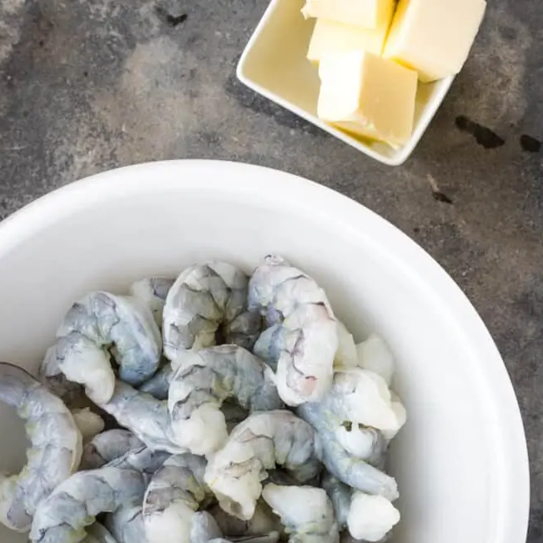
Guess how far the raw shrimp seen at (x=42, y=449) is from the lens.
20.5 in.
